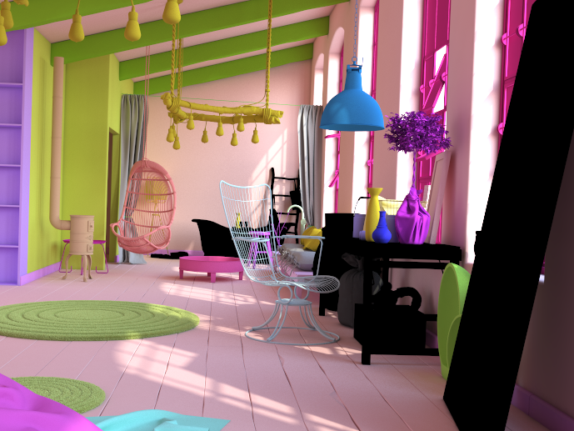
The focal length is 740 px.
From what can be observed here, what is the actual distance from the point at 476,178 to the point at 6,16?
3281mm

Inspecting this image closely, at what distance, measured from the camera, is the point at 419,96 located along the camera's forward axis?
712 cm

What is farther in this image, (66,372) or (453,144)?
(453,144)

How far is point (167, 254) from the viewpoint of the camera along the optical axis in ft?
44.8

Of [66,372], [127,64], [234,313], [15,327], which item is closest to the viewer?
[66,372]

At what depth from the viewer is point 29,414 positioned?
95.9 inches

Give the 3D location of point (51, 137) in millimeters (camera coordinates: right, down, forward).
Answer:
(-3176, -1044, 9830)

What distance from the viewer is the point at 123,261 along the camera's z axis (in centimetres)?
1199

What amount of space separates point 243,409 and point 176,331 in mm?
2155

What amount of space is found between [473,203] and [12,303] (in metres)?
4.50

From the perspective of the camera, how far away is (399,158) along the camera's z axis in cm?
712

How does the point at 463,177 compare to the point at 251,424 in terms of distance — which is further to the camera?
the point at 463,177

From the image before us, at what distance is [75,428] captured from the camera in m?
2.57

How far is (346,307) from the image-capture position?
648cm

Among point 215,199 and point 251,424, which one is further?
point 215,199

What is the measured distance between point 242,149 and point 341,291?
7.93 meters

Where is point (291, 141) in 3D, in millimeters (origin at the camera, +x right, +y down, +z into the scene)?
(76, -1422, 14202)

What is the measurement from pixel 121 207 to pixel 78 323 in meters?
6.25

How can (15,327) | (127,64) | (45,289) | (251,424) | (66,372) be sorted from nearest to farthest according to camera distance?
(251,424) → (66,372) → (15,327) → (45,289) → (127,64)

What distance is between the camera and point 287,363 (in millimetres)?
4906

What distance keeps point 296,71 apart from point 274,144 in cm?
146

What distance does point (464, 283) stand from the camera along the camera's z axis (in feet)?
14.7

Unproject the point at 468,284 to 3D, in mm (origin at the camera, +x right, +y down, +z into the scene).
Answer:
(1006, 384, 4147)
